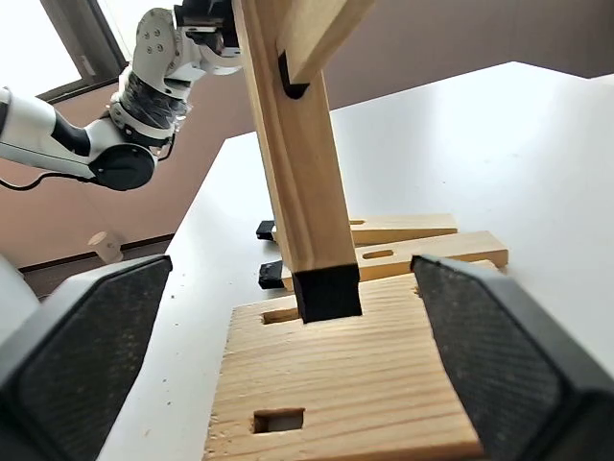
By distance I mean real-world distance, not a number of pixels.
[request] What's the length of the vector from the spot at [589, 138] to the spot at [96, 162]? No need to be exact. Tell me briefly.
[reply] About 0.65 metres, straight-line.
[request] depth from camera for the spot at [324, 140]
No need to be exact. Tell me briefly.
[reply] Approximately 0.13 metres.
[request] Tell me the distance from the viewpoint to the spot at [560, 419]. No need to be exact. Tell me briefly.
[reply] 0.04 metres or so.
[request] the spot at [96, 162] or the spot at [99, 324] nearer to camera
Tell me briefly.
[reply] The spot at [99, 324], by the look of it.
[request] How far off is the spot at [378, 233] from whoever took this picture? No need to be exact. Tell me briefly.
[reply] I'd say 0.32 metres.
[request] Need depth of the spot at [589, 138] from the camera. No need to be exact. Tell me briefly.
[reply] I'd say 0.39 metres.
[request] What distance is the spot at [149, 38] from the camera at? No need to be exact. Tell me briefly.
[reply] That's 0.33 metres.
